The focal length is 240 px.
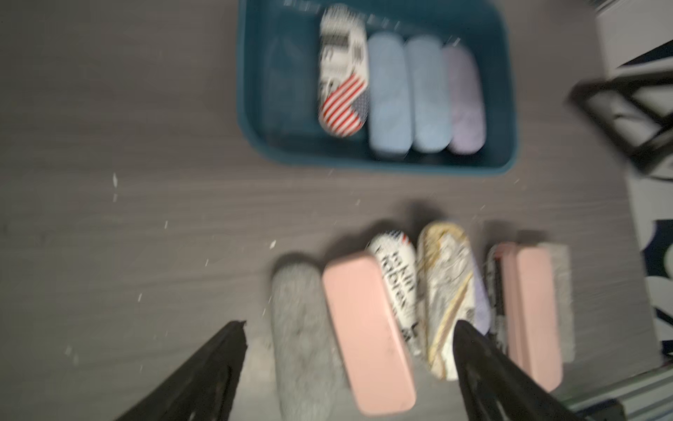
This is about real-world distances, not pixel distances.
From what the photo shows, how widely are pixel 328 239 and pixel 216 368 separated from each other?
0.729 feet

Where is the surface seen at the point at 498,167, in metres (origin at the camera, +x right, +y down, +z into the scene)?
(0.198, -0.042, 0.299)

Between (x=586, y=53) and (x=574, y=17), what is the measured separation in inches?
3.10

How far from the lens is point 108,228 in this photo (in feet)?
0.792

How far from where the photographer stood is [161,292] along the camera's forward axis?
0.811 feet

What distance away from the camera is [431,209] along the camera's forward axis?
1.144 ft

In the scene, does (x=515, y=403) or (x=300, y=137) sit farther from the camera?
(x=300, y=137)

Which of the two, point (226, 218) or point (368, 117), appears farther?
point (368, 117)

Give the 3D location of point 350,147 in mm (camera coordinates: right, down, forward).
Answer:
(10, -69, 318)

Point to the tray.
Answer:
(255, 120)

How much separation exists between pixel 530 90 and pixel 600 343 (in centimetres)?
43.4

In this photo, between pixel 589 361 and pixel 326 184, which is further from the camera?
pixel 589 361

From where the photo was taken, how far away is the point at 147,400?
0.202ft

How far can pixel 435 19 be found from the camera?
1.168ft

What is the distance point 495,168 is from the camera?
29.8 cm

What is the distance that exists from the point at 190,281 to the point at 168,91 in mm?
206

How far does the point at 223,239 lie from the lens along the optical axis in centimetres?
26.9

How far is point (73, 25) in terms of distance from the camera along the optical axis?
0.841ft
